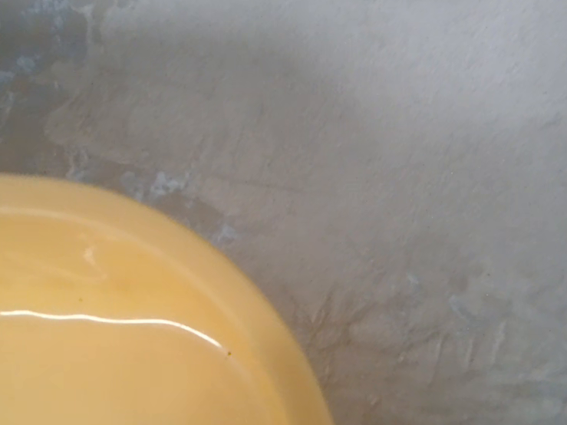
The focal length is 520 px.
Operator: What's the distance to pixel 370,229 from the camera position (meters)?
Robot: 0.131 meters
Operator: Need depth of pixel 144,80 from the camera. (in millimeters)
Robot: 162 millimeters
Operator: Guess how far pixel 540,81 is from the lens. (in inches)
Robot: 5.0 inches
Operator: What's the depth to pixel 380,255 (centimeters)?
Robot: 12.9 centimeters
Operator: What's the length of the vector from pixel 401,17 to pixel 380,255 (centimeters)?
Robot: 5.9 centimeters
